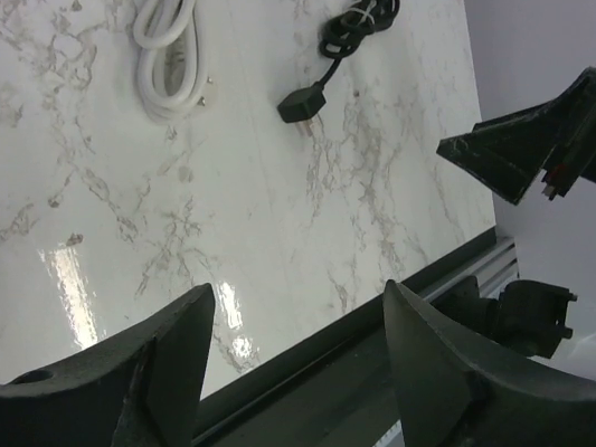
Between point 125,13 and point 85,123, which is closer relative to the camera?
point 85,123

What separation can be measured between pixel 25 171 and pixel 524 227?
0.80 meters

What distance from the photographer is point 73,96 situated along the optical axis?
0.28 metres

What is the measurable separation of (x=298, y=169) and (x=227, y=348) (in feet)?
0.58

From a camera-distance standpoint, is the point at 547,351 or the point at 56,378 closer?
the point at 56,378

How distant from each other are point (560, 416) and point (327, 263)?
39.5 cm

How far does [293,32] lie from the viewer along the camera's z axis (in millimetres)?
427

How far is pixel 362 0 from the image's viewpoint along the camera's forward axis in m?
0.49

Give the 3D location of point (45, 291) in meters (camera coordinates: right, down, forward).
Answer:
(-0.150, 0.040, 0.258)

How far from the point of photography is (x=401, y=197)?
550mm

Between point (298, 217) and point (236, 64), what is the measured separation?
14.5cm

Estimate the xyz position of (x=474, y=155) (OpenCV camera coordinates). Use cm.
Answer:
(13.9, -5.3, 34.4)

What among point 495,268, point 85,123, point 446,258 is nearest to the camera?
point 85,123

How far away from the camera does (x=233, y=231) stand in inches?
14.15

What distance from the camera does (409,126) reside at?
0.57 m

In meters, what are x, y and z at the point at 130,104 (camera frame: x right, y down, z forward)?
(-0.116, -0.082, 0.305)

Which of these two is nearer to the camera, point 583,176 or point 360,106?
point 583,176

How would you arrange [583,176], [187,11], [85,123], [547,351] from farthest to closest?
[547,351] → [583,176] → [187,11] → [85,123]

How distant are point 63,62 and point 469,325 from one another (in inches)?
20.11

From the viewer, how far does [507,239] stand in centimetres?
81.1

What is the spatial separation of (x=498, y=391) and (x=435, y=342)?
1.15 inches

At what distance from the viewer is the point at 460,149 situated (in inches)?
13.79

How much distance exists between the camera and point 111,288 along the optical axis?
0.29 metres
